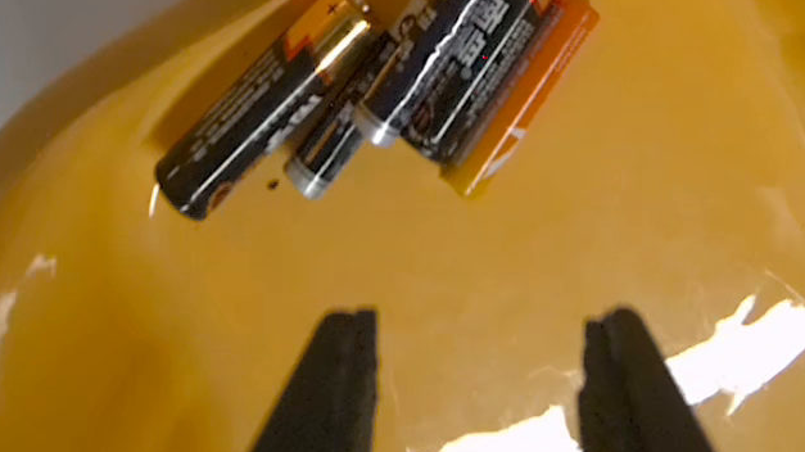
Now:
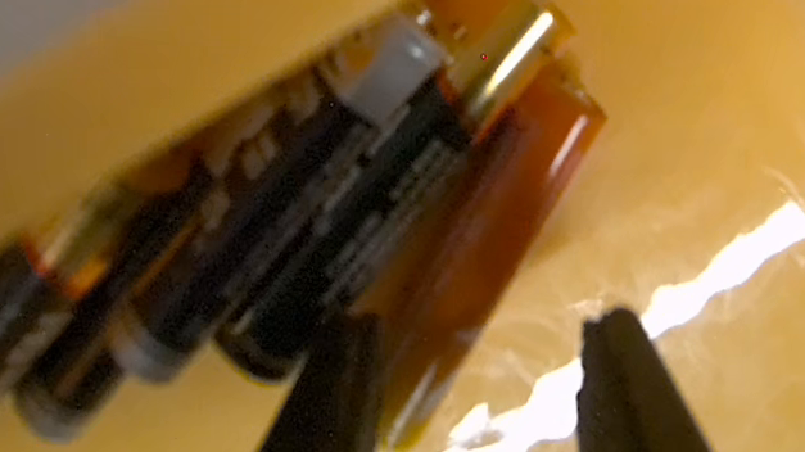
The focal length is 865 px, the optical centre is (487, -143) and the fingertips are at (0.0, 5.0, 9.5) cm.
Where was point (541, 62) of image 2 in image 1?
out of view
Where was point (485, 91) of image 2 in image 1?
out of view
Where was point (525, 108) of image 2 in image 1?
out of view
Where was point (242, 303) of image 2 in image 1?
[419, 109]
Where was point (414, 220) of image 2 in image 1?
[508, 66]
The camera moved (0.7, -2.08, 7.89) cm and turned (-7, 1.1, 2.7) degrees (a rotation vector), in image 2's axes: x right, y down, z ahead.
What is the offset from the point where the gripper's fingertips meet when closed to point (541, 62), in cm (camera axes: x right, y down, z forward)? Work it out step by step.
Same point in image 1: out of view, so can't triangulate
Depth ≈ 9.9 cm
Right of the camera = (x − centre x) × depth ÷ focal length = (541 − 487) × 9.9 ÷ 865 = 0.6 cm
Down from the camera = (y − centre y) × depth ÷ focal length = (62 − (-143)) × 9.9 ÷ 865 = 2.3 cm
From the fingertips = (right, down, depth) − fingertips = (0.6, 2.3, 9.9) − (0.0, 5.0, 9.5) = (0.6, -2.7, 0.4) cm
Is that point where the fingertips would close? no
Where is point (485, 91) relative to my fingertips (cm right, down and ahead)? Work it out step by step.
Same point in image 1: out of view, so can't triangulate
Depth ≈ 9.5 cm
Right of the camera ≈ 0.0 cm
Down from the camera ≈ 2.4 cm
From the fingertips = (right, down, depth) − fingertips = (0.0, 2.4, 9.5) − (0.0, 5.0, 9.5) = (0.0, -2.6, 0.0) cm
Is that point where the fingertips would close? no
